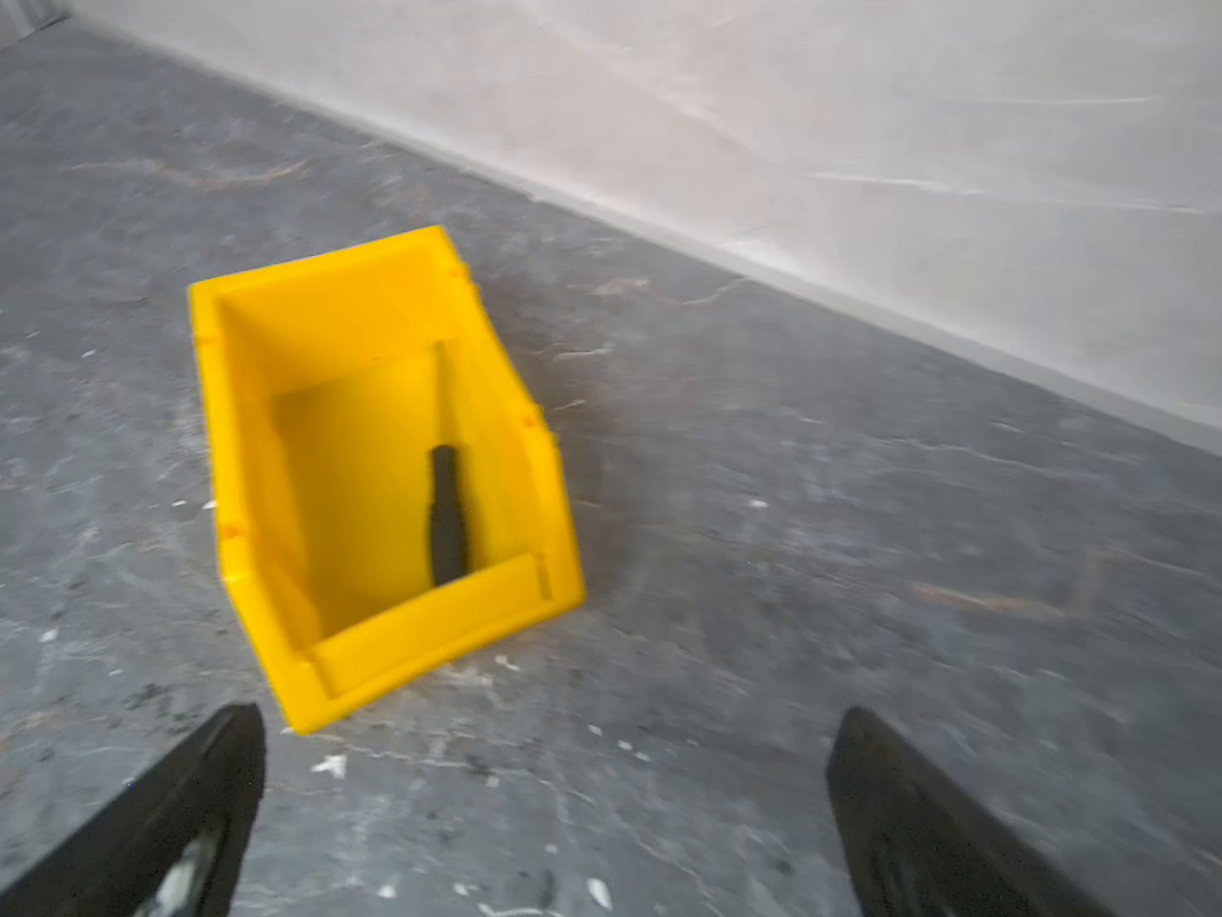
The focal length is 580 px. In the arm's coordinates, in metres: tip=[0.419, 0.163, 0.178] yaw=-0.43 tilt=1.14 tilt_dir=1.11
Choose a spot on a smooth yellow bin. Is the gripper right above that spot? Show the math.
Smooth yellow bin: pixel (355, 367)
Going straight down, the gripper lands at: (523, 818)
Error right in the picture ≈ -0.101 m
Error up in the picture ≈ 0.196 m
Picture right, in the arm's axes = (cos(yaw), sin(yaw)) = (cos(-0.43), sin(-0.43)) = (0.909, -0.417)
Picture up, in the arm's axes = (-sin(yaw), cos(yaw)) = (0.417, 0.909)
Move = error right × picture right + error up × picture up = -0.101 × (0.909, -0.417) + 0.196 × (0.417, 0.909) = (-0.010, 0.220) m
Goal = tip + move = (0.419, 0.163) + (-0.010, 0.220) = (0.409, 0.383) m
Distance to move = √((-0.010)² + 0.220²) = 0.220 m
Lined up (within 0.02 m)? 0.220 ≥ 0.02, so no
